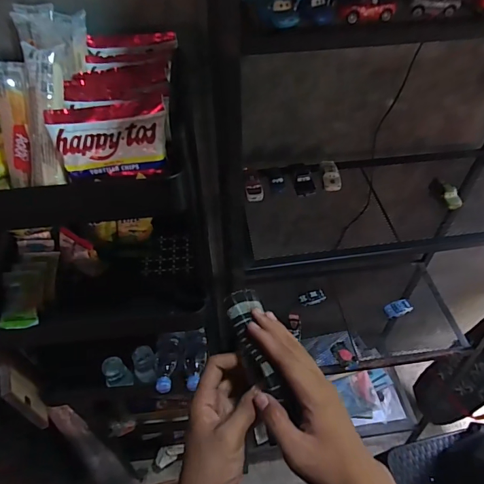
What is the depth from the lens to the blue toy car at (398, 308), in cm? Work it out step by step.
Edge pixels: (385, 313), (410, 303)
Physical size across the line of sight ~ 7.0 cm
Size in pixels = sqrt((410 - 385)**2 + (313 - 303)**2) = 27 px
Focal length ~ 390 px
Depth = focal length * physical size / size in pixels = 390 * 7.0 / 27 = 101.1 cm
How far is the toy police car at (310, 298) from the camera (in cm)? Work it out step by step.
Edge pixels: (299, 302), (325, 293)
Physical size across the line of sight ~ 7.2 cm
Size in pixels = sqrt((325 - 299)**2 + (302 - 293)**2) = 28 px
Depth = focal length * physical size / size in pixels = 390 * 7.2 / 28 = 100.3 cm
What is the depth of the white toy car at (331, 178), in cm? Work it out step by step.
Edge pixels: (328, 161), (333, 191)
Physical size across the line of sight ~ 6.1 cm
Size in pixels = sqrt((333 - 328)**2 + (191 - 161)**2) = 30 px
Depth = focal length * physical size / size in pixels = 390 * 6.1 / 30 = 79.3 cm
